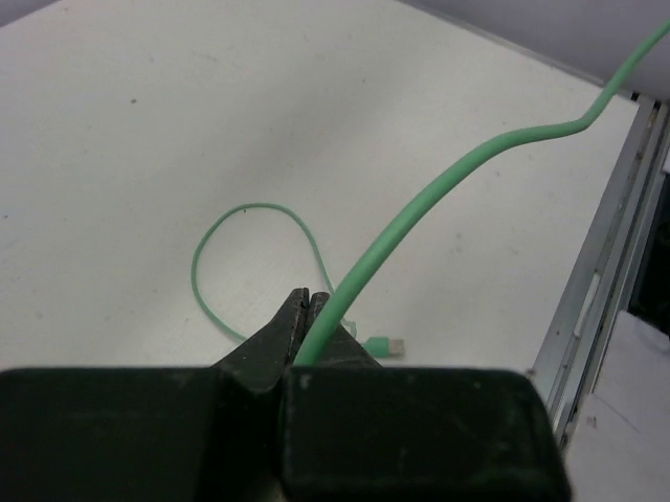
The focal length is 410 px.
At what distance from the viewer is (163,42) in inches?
20.03

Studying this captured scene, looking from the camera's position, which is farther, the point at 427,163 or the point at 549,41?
the point at 549,41

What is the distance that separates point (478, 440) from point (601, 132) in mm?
579

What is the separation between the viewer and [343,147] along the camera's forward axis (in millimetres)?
442

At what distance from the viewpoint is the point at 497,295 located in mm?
367

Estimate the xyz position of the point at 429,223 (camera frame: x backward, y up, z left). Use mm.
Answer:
(-401, 31, -100)

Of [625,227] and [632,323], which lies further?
[625,227]

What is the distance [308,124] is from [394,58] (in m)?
0.171

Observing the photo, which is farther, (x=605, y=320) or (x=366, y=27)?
(x=366, y=27)

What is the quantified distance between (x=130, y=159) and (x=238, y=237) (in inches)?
5.77

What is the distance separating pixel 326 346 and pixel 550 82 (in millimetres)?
579

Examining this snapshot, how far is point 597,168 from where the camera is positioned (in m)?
0.457

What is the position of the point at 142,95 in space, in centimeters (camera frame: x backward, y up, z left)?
(-45.8, 17.9, 20.7)

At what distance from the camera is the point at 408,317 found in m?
0.349

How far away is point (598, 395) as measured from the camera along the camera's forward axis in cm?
32.5

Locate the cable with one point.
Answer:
(440, 194)

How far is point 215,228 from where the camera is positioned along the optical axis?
1.241 ft

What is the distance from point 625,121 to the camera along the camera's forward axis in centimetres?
50.2
